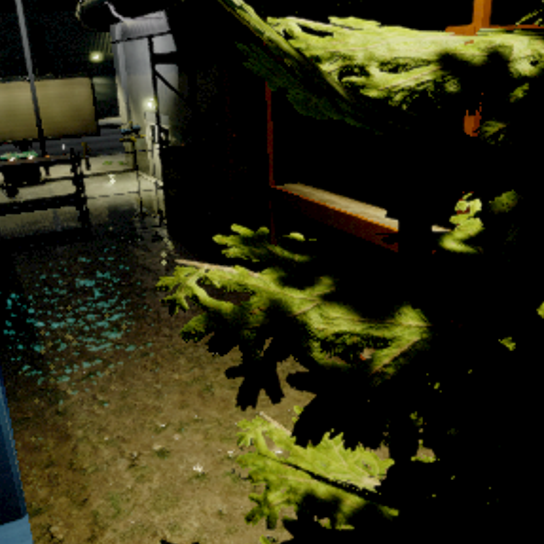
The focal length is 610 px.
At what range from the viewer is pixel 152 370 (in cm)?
896

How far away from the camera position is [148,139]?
23.6m

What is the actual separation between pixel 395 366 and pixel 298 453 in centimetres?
139

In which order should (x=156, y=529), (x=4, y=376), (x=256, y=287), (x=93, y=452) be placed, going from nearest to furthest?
(x=256, y=287)
(x=156, y=529)
(x=93, y=452)
(x=4, y=376)

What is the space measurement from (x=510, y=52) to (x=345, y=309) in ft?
3.13

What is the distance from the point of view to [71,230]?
16.5m

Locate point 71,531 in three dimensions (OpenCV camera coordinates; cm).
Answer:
(-201, 259, 584)

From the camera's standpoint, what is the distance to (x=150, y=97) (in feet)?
72.3

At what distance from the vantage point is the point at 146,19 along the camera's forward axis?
19173 millimetres

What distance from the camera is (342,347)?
172 centimetres

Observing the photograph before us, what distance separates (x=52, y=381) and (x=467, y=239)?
7749 mm

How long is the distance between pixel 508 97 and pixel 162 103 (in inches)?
799

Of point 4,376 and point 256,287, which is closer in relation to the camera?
point 256,287

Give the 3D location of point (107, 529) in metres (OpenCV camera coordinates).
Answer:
(-1.65, 2.57, 5.85)

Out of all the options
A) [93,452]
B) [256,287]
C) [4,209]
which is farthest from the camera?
[4,209]

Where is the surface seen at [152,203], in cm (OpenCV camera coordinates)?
(-392, -218, 1967)

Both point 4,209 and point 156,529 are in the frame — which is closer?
point 156,529

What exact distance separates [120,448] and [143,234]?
9.75 metres

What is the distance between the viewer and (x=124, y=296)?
11886 millimetres

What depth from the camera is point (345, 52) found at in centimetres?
211

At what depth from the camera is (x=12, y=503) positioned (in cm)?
587

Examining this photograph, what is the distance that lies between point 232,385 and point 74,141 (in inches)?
1307
